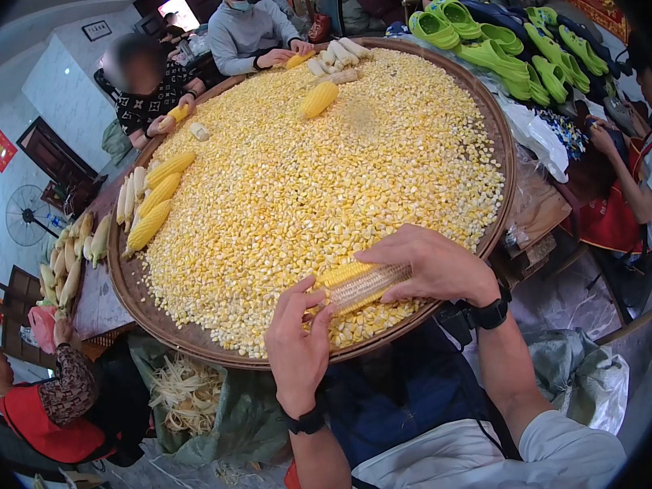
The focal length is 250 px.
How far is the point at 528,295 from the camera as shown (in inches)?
30.12

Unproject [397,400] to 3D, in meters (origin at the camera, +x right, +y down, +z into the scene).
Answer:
(0.160, 0.339, 0.454)

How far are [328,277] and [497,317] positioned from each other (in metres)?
0.23

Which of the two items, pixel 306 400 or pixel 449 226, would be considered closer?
pixel 306 400

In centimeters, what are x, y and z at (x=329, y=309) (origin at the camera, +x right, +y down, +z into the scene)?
(0.4, 8.8, 33.2)

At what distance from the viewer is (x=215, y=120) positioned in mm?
749

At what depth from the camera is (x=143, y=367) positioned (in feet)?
1.97

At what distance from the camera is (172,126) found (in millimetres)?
787

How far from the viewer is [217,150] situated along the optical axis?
64.5cm

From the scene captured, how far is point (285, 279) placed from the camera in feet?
1.38

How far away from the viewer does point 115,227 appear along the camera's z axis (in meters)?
0.61

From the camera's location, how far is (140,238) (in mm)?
558

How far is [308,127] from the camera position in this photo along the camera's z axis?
22.90 inches

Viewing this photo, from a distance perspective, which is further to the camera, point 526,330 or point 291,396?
point 526,330

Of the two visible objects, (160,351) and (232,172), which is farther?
(160,351)

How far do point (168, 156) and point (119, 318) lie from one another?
23.42 inches

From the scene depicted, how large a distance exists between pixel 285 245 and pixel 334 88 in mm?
467

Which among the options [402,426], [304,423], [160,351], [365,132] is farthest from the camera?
[160,351]

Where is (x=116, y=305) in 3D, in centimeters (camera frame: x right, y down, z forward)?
(-65.7, 20.0, 56.5)

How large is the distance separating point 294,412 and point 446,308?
231 millimetres

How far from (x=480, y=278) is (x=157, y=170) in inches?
32.25

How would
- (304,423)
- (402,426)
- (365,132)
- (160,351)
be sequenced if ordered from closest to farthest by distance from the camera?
(304,423), (402,426), (365,132), (160,351)

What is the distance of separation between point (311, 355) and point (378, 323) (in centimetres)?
11.2
